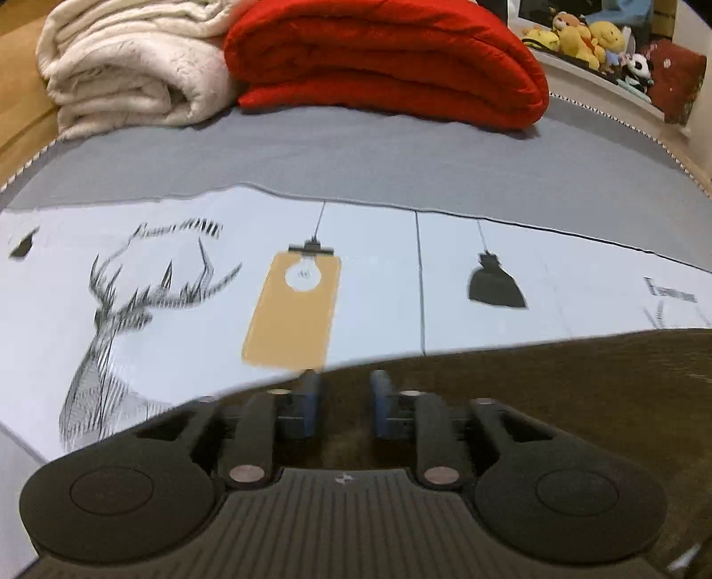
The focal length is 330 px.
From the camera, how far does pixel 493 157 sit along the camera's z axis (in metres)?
0.43

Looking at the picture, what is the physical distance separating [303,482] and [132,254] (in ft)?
1.05

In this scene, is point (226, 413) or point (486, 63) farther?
point (486, 63)

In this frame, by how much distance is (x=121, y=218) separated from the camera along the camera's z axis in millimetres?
330

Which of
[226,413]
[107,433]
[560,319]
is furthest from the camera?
[560,319]

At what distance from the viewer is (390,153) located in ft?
1.36

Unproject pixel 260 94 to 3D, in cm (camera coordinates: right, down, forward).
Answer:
(-15.4, -36.9, 50.3)

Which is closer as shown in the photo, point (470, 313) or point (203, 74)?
point (470, 313)

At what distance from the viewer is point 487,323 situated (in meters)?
0.24

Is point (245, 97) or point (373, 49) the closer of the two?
point (373, 49)

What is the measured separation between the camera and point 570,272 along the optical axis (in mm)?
284

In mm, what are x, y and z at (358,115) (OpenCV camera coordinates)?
(20, -314, 509)

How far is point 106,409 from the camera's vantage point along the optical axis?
18.6cm

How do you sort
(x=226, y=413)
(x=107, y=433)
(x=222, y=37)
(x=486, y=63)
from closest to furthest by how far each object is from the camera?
(x=226, y=413) < (x=107, y=433) < (x=486, y=63) < (x=222, y=37)

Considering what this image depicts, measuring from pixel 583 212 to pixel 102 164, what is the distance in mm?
773

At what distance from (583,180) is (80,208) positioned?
2.569ft

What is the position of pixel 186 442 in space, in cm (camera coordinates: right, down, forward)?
(-3.8, 3.4, 6.8)

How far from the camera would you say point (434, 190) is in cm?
36.1

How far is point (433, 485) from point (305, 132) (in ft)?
1.65

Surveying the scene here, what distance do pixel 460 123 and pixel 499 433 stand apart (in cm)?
58.4

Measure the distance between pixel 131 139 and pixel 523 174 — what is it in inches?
27.51

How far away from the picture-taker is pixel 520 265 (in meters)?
0.29

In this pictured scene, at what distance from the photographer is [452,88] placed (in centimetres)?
45.7
